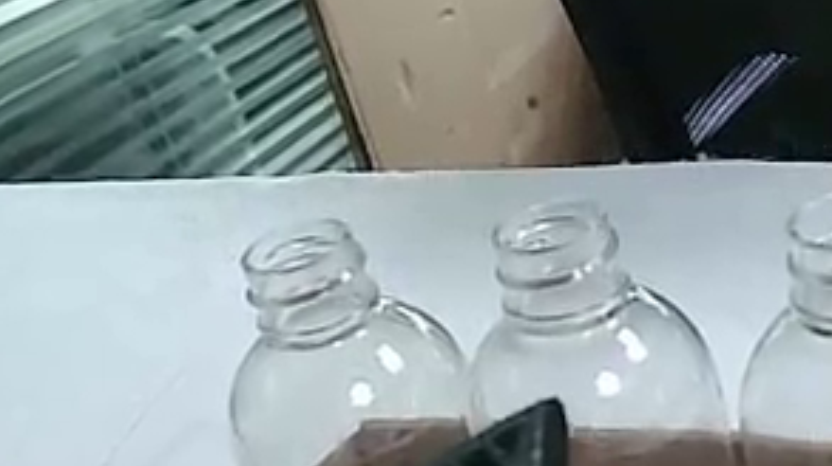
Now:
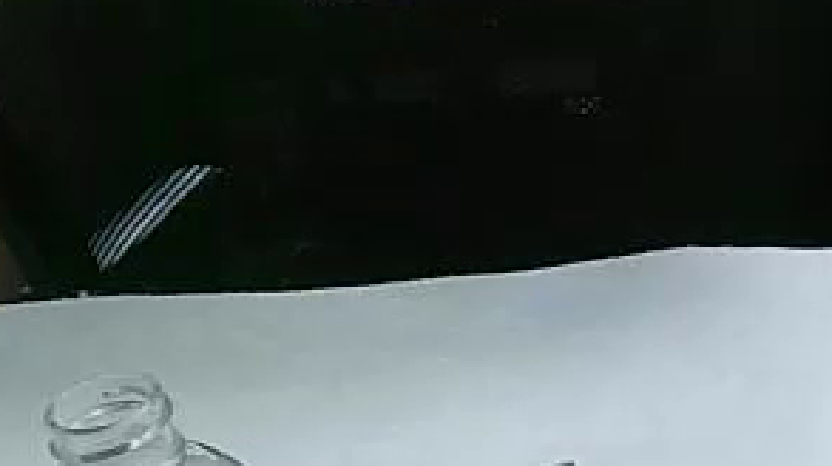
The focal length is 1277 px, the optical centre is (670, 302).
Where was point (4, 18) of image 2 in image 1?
out of view
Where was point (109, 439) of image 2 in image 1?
out of view
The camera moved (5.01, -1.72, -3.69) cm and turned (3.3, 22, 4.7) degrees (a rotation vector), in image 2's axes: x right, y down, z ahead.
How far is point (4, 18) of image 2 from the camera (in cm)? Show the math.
In image 1: out of view, so can't triangulate
Depth by eye ≈ 58.2 cm
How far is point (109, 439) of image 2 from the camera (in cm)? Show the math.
In image 1: out of view, so can't triangulate
Depth by eye ≈ 21.4 cm
